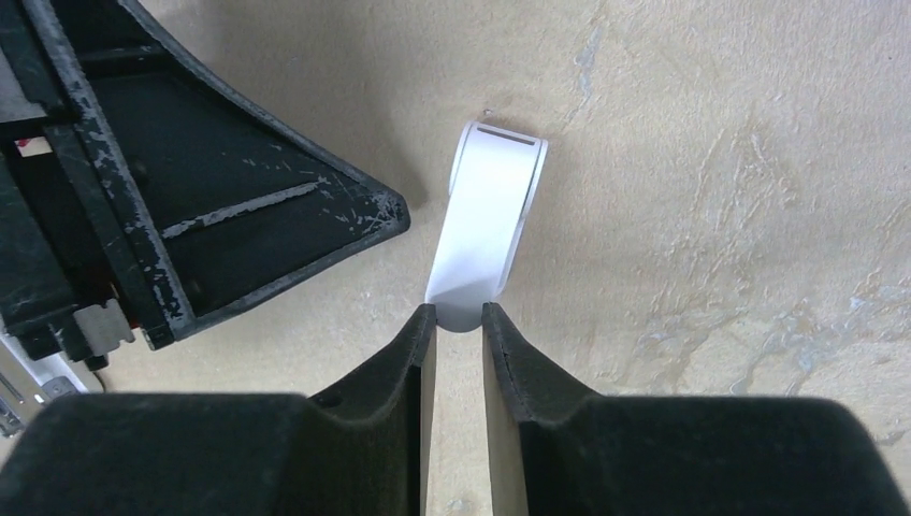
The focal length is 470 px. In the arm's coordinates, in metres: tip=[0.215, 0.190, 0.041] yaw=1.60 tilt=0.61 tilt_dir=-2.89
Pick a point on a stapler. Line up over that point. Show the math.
Stapler: at (483, 231)
Where the gripper would land: (459, 313)
Offset right in the image ≈ 0.008 m
Offset up in the image ≈ 0.027 m
Image right, in the arm's axes = (cos(yaw), sin(yaw)) = (cos(1.60), sin(1.60)) = (-0.029, 1.000)
Image up, in the arm's axes = (-sin(yaw), cos(yaw)) = (-1.000, -0.029)
Move = offset right * image right + offset up * image up = 0.008 * (-0.029, 1.000) + 0.027 * (-1.000, -0.029) = (-0.027, 0.007) m
New position = tip + move = (0.215, 0.190) + (-0.027, 0.007) = (0.188, 0.197) m
Length of the move = sqrt((-0.027)^2 + 0.007^2) = 0.028 m
Lined up before the move (within 0.02 m)? 0.028 >= 0.02, so no
